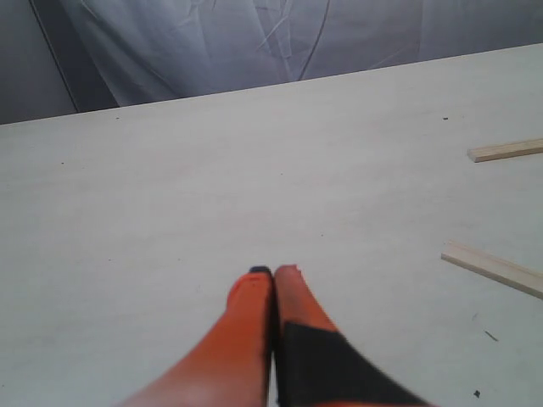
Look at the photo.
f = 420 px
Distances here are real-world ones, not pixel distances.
Distance from point (333, 391) to point (372, 235)? Round it.
Answer: about 13 inches
distance from camera to point (115, 161)? Round it.
Answer: about 21 inches
By what amount is point (199, 73) deeper than point (20, 357)? Round it.
Answer: about 21 inches
Find the distance between point (480, 181) and the camera. Round it.
Answer: about 16 inches
does point (17, 154) sit closer to the lens than point (333, 391) does
Answer: no
distance camera point (372, 235)
Round it.
Answer: about 15 inches
